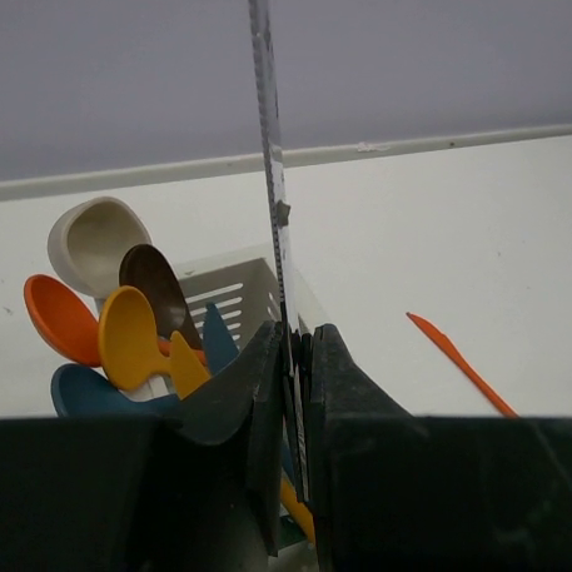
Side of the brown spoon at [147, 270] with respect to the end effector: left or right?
Left
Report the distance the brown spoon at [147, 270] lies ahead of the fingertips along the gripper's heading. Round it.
3in
